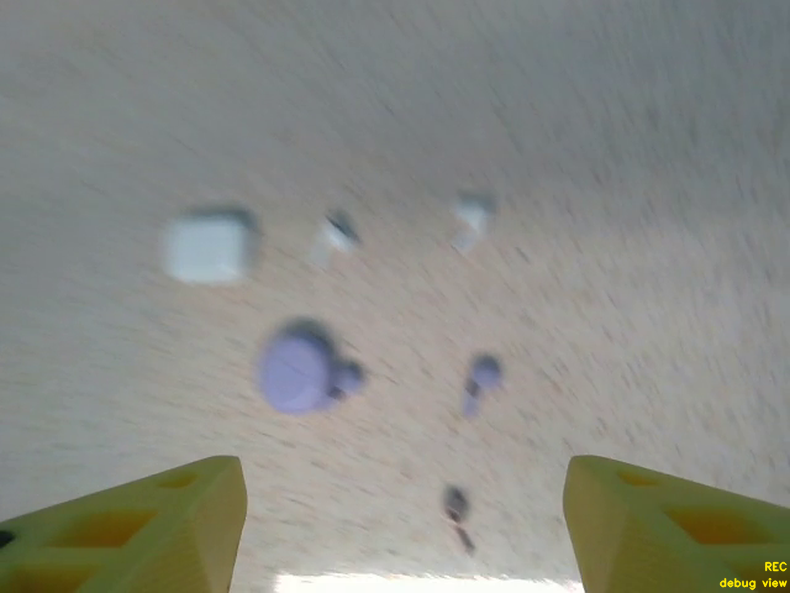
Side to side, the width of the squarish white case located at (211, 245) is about 6 centimeters.
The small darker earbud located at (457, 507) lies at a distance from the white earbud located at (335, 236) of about 17 centimeters.
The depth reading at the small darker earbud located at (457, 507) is 27 centimeters.
